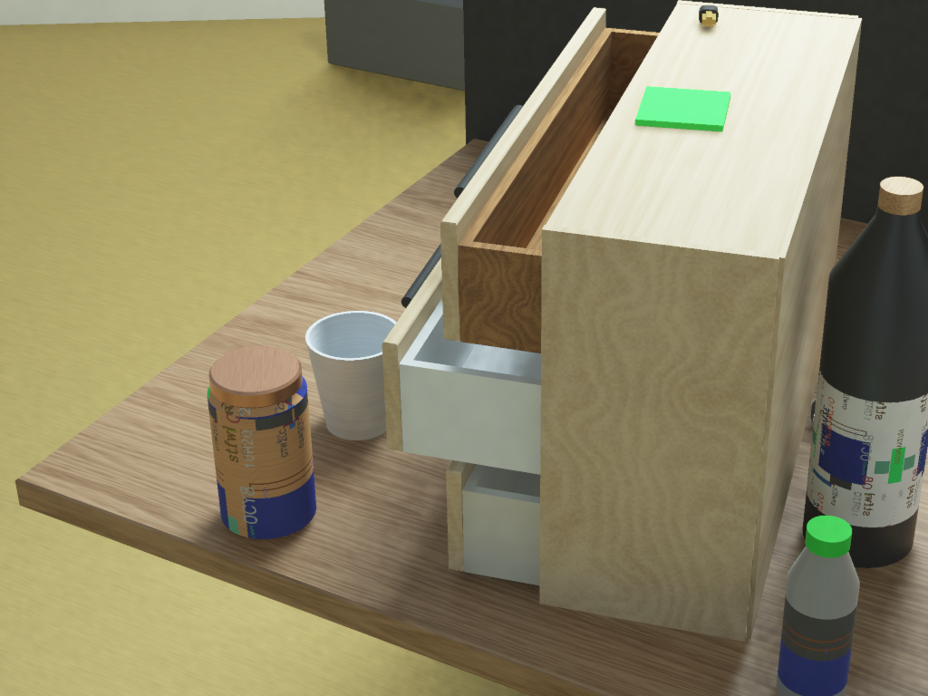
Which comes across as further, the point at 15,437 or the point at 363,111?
the point at 363,111

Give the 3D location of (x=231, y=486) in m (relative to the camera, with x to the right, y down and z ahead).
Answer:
(-0.185, 0.110, 1.354)

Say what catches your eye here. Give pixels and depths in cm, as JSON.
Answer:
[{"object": "tile", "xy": [683, 109], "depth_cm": 129.8}, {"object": "plug", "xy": [708, 15], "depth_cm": 145.0}]

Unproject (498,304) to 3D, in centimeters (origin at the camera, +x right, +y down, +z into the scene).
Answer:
(2.5, -3.0, 119.6)

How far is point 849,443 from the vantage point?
4.214ft

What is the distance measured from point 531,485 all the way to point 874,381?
12.37 inches

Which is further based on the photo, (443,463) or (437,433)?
(443,463)

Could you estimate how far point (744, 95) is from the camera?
1.332 meters

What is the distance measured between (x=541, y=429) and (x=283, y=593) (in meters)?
0.273

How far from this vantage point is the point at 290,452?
134.1 cm

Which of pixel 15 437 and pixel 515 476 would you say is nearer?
pixel 515 476

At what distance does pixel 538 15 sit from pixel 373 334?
1.886 ft

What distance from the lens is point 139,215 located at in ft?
11.044

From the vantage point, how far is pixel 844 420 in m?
1.279

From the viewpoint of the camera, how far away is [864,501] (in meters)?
1.304

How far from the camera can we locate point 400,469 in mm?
1463

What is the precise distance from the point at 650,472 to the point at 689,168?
22.0 centimetres

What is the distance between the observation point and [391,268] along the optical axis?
1.775m
